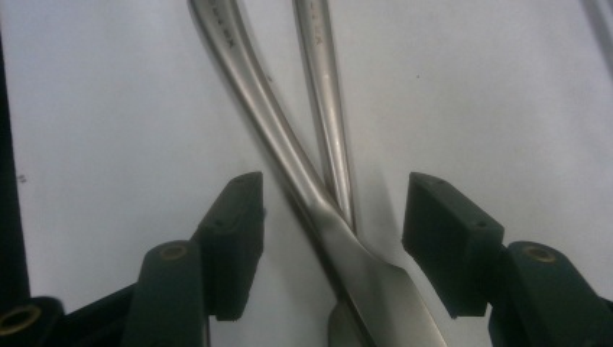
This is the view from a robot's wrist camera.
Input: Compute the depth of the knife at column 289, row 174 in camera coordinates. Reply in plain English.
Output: The knife at column 289, row 174 appears at a camera distance of 11.5 cm.
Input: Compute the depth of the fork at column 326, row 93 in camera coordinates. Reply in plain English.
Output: The fork at column 326, row 93 appears at a camera distance of 12.3 cm.
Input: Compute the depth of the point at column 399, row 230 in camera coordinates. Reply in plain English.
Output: The point at column 399, row 230 appears at a camera distance of 11.8 cm.
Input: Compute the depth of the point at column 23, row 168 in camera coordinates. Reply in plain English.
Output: The point at column 23, row 168 appears at a camera distance of 11.3 cm.
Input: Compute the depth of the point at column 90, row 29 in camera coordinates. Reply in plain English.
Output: The point at column 90, row 29 appears at a camera distance of 12.3 cm.
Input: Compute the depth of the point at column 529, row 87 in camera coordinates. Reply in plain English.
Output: The point at column 529, row 87 appears at a camera distance of 12.9 cm.
